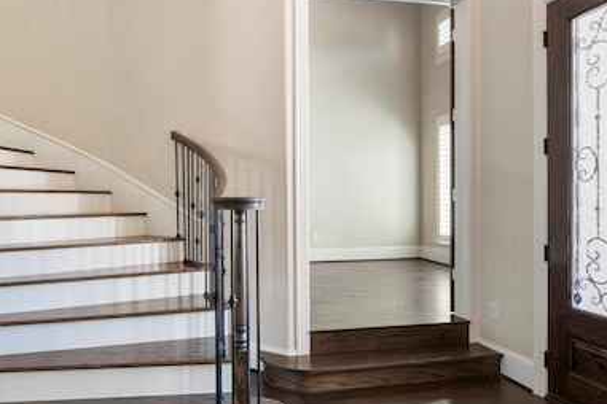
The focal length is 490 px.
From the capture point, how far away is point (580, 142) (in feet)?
9.40

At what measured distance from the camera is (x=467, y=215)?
375cm

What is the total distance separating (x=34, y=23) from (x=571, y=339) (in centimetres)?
468

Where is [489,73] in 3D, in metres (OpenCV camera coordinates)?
(1.33, -0.92, 3.60)

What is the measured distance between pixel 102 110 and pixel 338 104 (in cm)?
386

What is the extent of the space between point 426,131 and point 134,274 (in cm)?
536

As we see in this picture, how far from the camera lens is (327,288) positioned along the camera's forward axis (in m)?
5.11

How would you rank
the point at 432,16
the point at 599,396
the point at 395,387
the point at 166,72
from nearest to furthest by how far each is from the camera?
the point at 599,396
the point at 395,387
the point at 166,72
the point at 432,16

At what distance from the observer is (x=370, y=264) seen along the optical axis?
270 inches

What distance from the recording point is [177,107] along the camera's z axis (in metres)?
3.92

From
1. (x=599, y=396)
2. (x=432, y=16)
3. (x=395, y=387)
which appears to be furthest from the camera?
(x=432, y=16)

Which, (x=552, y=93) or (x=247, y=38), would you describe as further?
(x=247, y=38)

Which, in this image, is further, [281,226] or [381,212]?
[381,212]

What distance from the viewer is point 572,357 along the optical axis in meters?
2.92

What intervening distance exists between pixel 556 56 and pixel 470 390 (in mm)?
2128

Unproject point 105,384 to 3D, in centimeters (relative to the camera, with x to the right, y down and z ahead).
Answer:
(-104, 96, 252)

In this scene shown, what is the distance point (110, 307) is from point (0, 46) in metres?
2.72

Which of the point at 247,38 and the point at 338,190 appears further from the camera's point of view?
the point at 338,190

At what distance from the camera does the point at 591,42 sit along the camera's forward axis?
281cm

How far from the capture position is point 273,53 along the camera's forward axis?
3474 millimetres

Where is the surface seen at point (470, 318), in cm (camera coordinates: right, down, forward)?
(125, 88, 374)

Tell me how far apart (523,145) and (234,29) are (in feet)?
7.19

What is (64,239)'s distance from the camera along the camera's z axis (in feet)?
11.1
